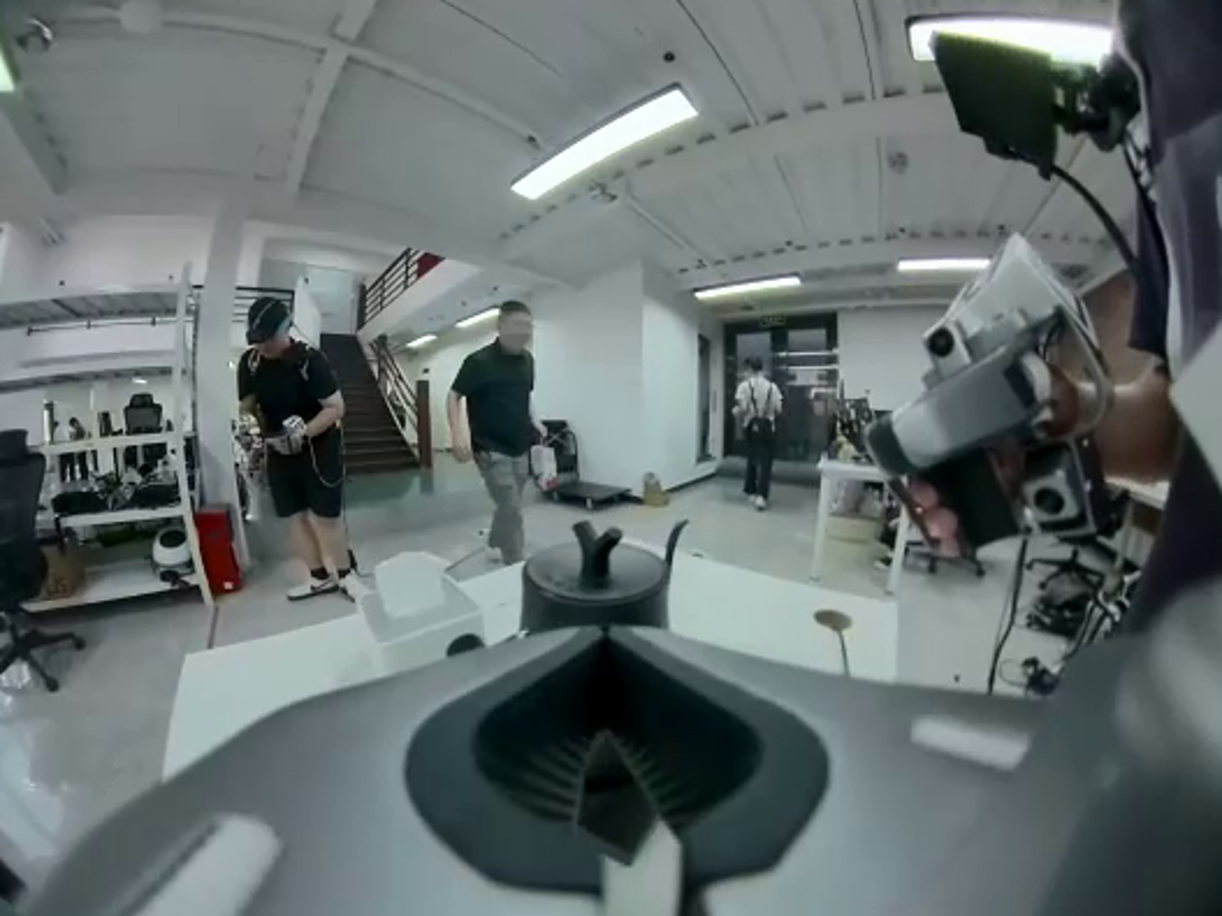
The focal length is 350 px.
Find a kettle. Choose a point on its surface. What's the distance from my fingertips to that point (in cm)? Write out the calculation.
Where the fingertips would meet: at (619, 614), depth ≈ 11.0 cm
Kettle: at (590, 585), depth ≈ 21.0 cm
Ahead = object depth − fingertip depth = 21.0 − 11.0 = 10.0 cm
Right of the fingertips ≈ -1.2 cm
Down from the fingertips ≈ 2.9 cm
Total distance = √(ahead² + right² + down²) = √(10.0² + (-1.2)² + 2.9²) = 10.5 cm
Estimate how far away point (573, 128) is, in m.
1.711
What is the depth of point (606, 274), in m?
3.870
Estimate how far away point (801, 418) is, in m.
4.869
